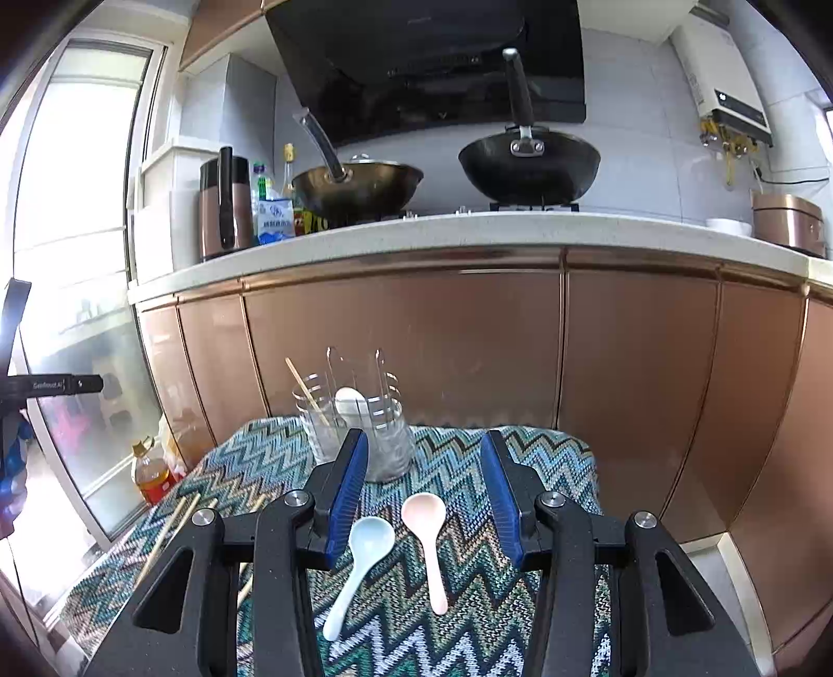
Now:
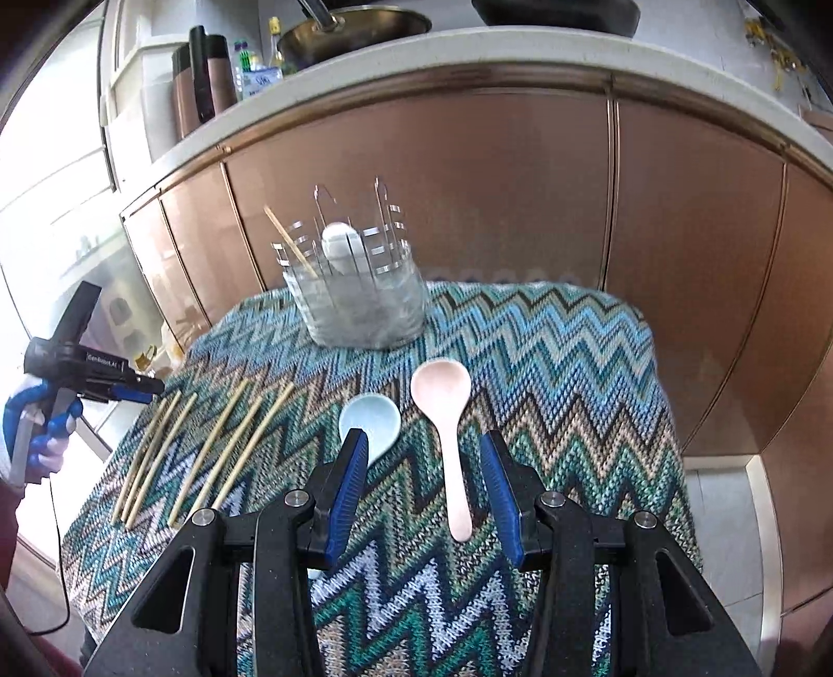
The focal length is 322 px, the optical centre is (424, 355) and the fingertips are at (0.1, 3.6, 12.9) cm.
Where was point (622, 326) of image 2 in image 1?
[567, 459]
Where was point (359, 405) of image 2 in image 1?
[361, 525]
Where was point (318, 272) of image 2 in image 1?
[331, 422]
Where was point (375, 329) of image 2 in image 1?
[373, 468]
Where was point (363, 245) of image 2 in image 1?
[368, 408]
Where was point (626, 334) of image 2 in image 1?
[568, 465]
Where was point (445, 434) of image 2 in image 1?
[427, 545]
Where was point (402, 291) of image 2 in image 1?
[395, 441]
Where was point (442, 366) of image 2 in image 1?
[424, 497]
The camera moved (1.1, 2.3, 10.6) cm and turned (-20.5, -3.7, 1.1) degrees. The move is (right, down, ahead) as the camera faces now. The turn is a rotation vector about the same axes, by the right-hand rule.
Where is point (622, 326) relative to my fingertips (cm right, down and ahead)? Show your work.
Match in image 1: (567, 459)
Lens distortion: too large to triangulate
Depth by eye ≈ 28.8 cm
Right of the camera ≈ 20.7 cm
Down from the camera ≈ -3.0 cm
From the fingertips = (right, down, depth) − fingertips = (20.7, -3.0, 28.8) − (0.1, 3.6, 12.9) = (20.6, -6.6, 15.9) cm
Between the fingers? no
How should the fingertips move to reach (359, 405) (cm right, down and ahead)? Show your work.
Match in image 1: (361, 525)
Lens distortion: too large to triangulate
Depth by eye ≈ 25.2 cm
Right of the camera ≈ -5.2 cm
Down from the camera ≈ 4.1 cm
From the fingertips = (right, down, depth) − fingertips = (-5.2, 4.1, 25.2) − (0.1, 3.6, 12.9) = (-5.3, 0.5, 12.3) cm
Between the fingers? no
